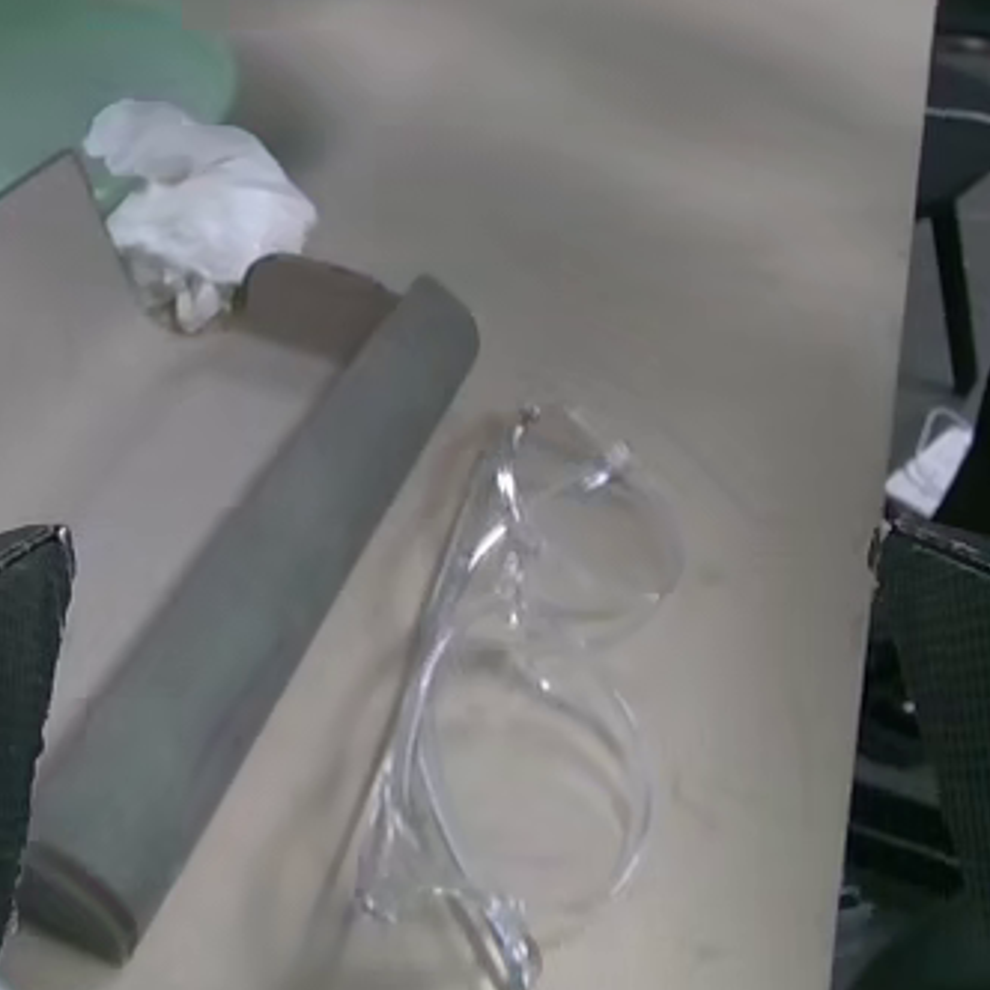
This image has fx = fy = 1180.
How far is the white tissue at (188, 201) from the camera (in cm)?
30.9
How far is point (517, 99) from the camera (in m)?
0.411
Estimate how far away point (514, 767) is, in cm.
20.6
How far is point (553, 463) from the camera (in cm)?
26.6
